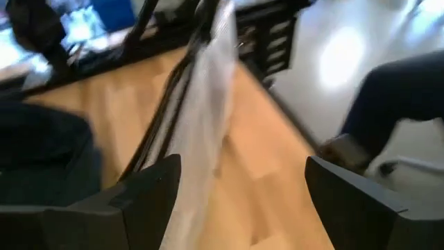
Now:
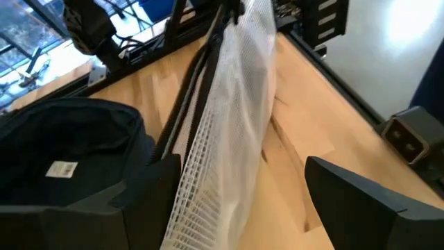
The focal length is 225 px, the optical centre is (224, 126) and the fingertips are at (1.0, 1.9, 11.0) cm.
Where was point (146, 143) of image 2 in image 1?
[94, 155]
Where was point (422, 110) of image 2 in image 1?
[350, 136]
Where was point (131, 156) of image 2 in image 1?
[76, 169]
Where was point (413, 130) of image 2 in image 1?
[343, 153]
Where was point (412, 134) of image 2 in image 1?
[342, 156]
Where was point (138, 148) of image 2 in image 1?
[85, 160]
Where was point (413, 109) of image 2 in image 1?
[343, 135]
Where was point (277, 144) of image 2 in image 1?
[230, 161]
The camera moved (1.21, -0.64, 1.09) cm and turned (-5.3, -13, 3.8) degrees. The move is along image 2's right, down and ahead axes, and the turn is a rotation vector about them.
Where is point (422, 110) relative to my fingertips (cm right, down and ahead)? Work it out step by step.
Match in image 1: (350, 136)
Lens distortion: small
Corrected for the turn = (350, 136) rotated by (5.3, 13, -3.8) degrees = (428, 103)
Disparity in y = 103 - 110 = -7 px, too small to triangulate
Depth by eye ≈ 22.0 cm
Right of the camera ≈ 19.6 cm
Down from the camera ≈ -1.7 cm
Offset = (right, down, depth) - fingertips = (19.6, -1.7, 22.0) - (1.0, 1.9, 11.0) = (18.6, -3.6, 11.0) cm
Between the fingers? no
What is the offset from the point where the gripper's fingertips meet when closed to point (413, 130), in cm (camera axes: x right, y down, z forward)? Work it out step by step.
Match in image 1: (343, 153)
Lens distortion: small
Corrected for the turn = (343, 153) rotated by (5.3, 13, -3.8) degrees = (419, 124)
Disparity in x = 419 - 413 = 6 px, too small to triangulate
Depth by eye ≈ 21.3 cm
Right of the camera ≈ 18.2 cm
Down from the camera ≈ 0.3 cm
Offset = (right, down, depth) - fingertips = (18.2, 0.3, 21.3) - (1.0, 1.9, 11.0) = (17.2, -1.6, 10.3) cm
Between the fingers? no
